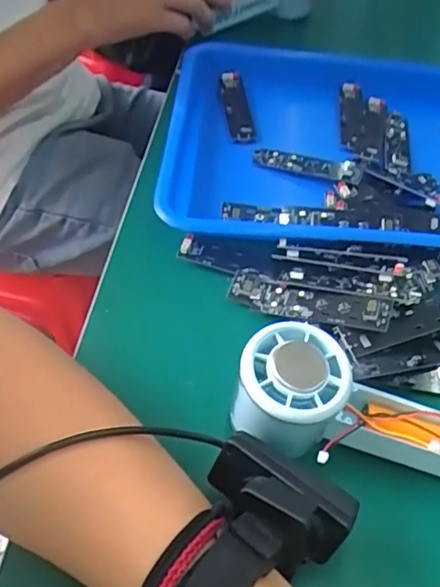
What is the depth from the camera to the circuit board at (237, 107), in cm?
53.8
